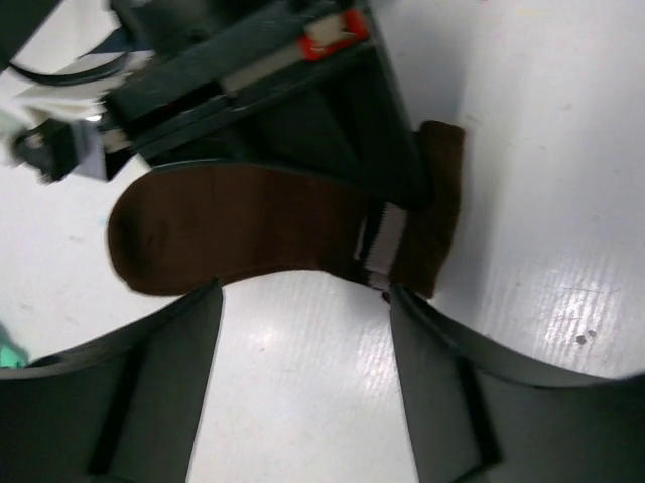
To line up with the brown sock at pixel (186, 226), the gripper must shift left.
